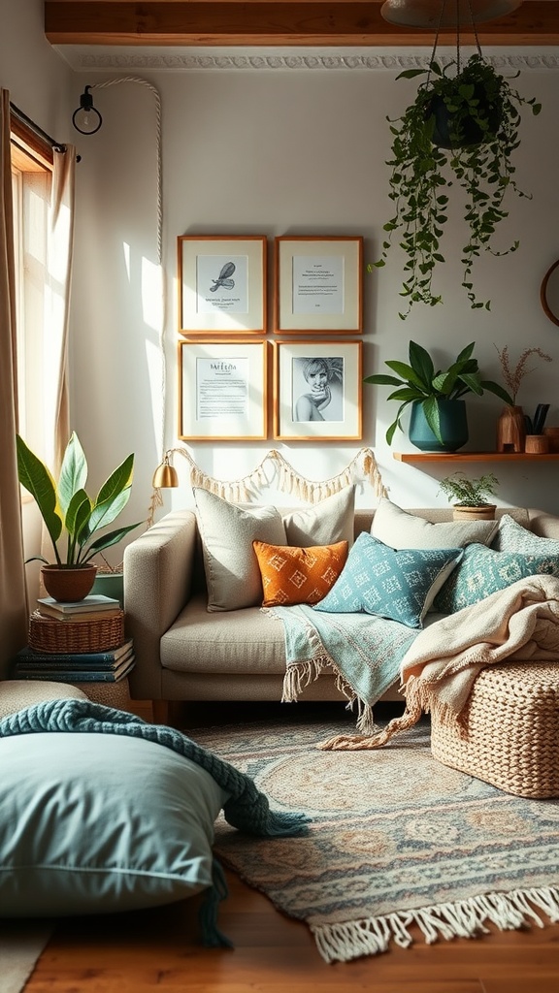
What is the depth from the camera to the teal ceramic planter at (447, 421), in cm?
411.3
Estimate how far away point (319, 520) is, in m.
3.939
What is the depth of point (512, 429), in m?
4.172
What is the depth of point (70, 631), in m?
3.189
